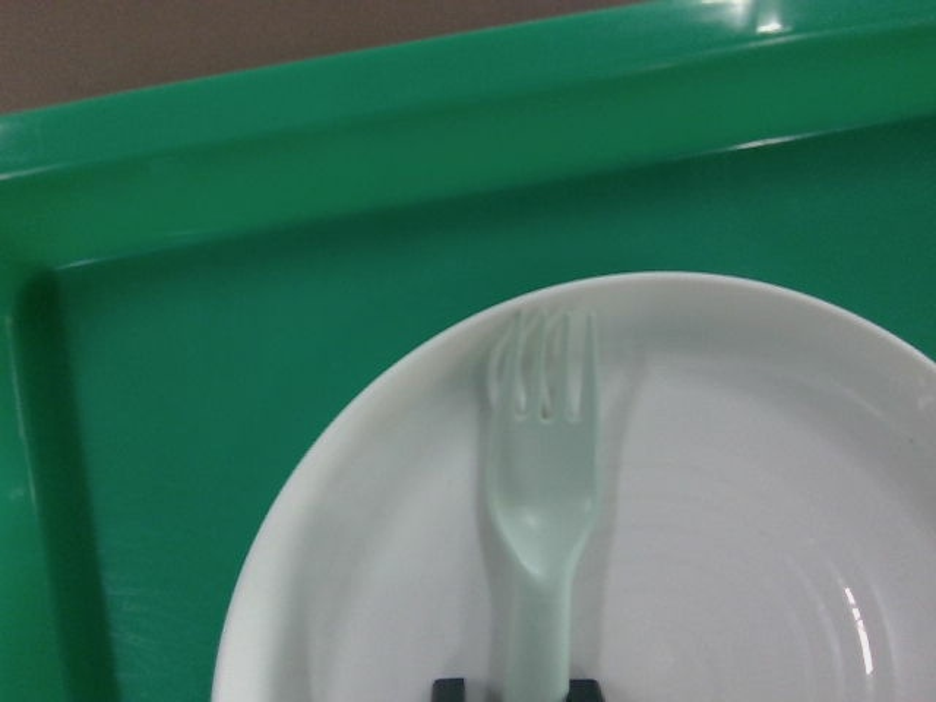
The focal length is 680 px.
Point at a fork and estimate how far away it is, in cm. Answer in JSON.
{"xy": [541, 476], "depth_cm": 14.9}
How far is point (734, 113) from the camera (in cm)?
15.3
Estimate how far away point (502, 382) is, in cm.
14.9
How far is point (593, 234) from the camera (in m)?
0.163
